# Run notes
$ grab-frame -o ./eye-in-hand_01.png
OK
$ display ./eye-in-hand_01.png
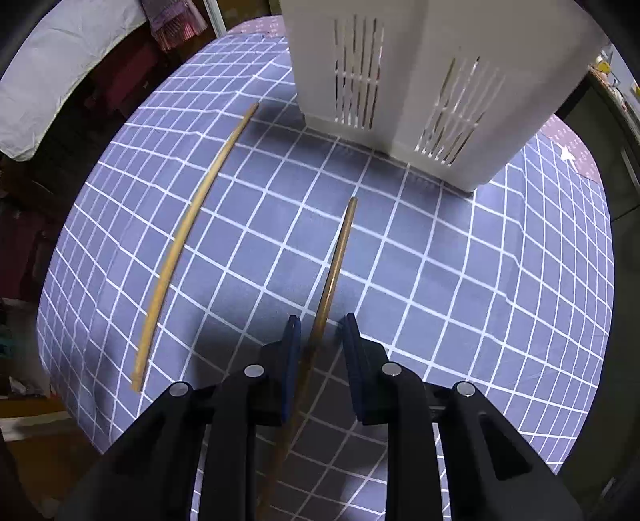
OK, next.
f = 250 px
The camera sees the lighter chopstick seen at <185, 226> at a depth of 14.7 centimeters.
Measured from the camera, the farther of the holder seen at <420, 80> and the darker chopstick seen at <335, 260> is the darker chopstick.
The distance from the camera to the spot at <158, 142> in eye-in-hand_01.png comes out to 17.2 centimeters.
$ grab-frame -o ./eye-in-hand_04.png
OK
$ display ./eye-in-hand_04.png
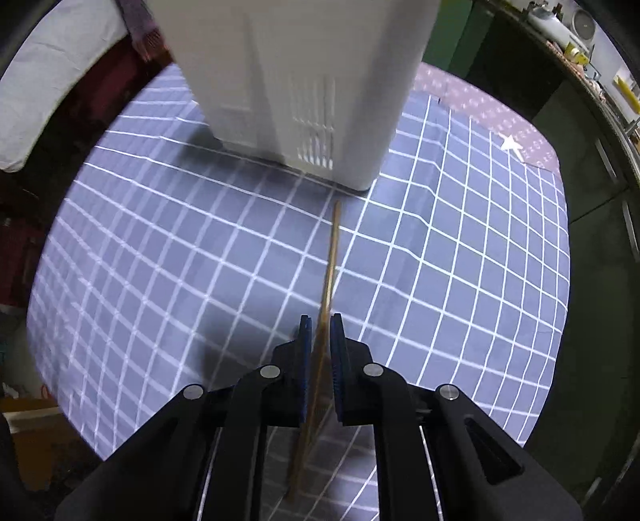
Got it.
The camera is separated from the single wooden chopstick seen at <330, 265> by 16.2 centimeters.
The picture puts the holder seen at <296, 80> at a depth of 9.2 centimeters.
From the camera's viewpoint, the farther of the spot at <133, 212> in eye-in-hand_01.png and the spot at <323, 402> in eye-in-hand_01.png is the spot at <133, 212> in eye-in-hand_01.png.
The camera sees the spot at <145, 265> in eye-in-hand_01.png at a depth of 14.4 centimeters.
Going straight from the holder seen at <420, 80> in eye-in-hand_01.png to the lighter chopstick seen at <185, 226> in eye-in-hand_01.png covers 16.1 centimeters.
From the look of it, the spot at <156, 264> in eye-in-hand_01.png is 14.3 centimeters from the camera.
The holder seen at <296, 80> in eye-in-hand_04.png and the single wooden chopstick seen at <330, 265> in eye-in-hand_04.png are 11.2 centimeters apart.
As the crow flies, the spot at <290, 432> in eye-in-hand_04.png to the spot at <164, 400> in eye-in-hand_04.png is 9.8 centimeters.
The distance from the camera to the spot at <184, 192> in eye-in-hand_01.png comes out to 15.5 centimeters.
